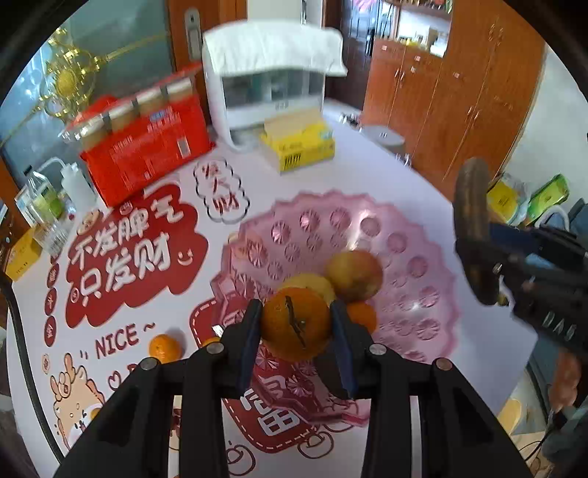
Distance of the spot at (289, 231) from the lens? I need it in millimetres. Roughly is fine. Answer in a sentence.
The spot at (289, 231) sits about 291 mm away.
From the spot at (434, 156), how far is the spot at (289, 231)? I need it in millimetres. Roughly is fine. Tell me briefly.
roughly 1748 mm
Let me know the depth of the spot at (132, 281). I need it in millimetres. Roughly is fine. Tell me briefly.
Around 286 mm.
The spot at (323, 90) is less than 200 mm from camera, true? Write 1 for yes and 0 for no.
0
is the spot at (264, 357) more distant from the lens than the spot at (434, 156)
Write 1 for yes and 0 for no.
0
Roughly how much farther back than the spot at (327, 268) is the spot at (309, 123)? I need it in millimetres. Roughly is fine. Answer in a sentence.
Depth difference is 157 mm.
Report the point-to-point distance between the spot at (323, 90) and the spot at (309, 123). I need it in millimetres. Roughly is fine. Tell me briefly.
About 122 mm apart.
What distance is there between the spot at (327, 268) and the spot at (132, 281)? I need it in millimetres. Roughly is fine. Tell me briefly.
Straight line: 292 mm.
